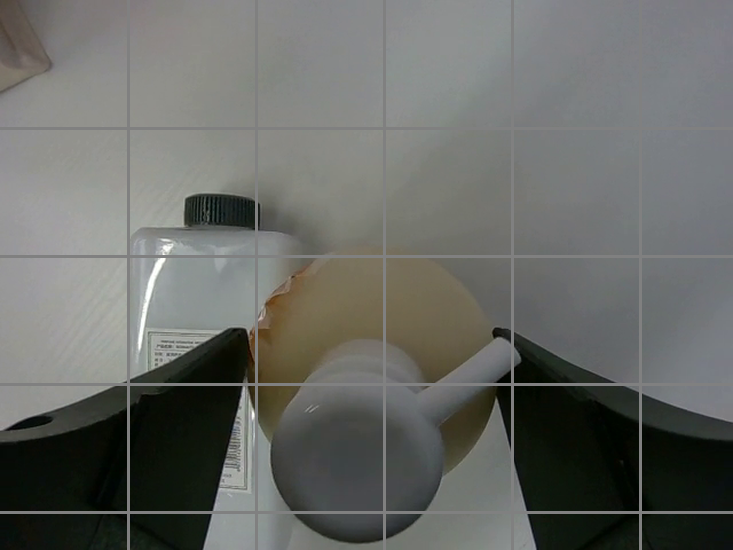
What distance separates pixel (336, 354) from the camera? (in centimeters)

Approximately 11.0 centimeters.

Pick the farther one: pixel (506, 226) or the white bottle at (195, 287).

Pixel (506, 226).

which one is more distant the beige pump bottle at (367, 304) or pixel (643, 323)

Pixel (643, 323).

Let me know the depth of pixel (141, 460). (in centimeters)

Approximately 8.4 centimeters.

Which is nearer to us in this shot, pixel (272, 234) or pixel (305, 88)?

Pixel (272, 234).

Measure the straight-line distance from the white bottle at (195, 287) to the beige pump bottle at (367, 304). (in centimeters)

Approximately 11.1 centimeters.

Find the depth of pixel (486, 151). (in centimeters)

Approximately 23.6 centimeters.

